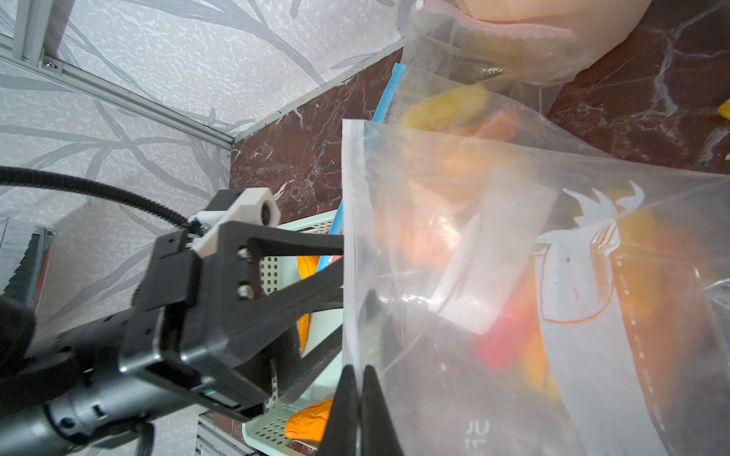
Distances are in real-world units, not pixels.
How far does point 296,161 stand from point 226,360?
52.4cm

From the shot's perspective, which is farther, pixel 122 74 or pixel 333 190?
pixel 122 74

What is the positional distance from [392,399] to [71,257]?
2.314ft

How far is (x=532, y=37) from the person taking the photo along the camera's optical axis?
221 mm

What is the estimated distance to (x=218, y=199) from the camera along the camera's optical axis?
189 millimetres

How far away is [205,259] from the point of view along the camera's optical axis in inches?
4.89

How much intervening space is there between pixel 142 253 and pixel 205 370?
0.698 metres

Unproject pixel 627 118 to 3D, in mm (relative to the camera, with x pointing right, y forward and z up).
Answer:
(277, 281, 108)

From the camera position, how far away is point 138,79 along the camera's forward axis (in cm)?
55.5

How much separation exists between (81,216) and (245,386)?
69.1cm

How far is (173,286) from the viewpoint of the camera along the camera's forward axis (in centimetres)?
10.7

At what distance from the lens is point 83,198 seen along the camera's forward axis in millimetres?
529

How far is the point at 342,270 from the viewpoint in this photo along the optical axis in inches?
4.95

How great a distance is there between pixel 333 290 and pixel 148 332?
0.073 metres

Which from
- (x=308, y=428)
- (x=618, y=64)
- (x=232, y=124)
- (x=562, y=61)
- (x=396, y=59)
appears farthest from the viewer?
(x=232, y=124)

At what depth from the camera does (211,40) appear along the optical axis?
0.473m

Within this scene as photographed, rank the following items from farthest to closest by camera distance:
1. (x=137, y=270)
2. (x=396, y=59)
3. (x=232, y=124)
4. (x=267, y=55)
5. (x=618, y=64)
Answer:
(x=232, y=124), (x=137, y=270), (x=267, y=55), (x=396, y=59), (x=618, y=64)

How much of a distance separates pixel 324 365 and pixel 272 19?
0.522 metres

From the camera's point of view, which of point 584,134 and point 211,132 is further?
point 211,132

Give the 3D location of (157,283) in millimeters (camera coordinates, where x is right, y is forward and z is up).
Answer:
(-90, 108, -23)

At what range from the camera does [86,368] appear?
0.115 meters

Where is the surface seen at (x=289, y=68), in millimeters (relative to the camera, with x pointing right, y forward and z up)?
(-162, 541, 316)

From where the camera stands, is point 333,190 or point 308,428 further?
point 333,190
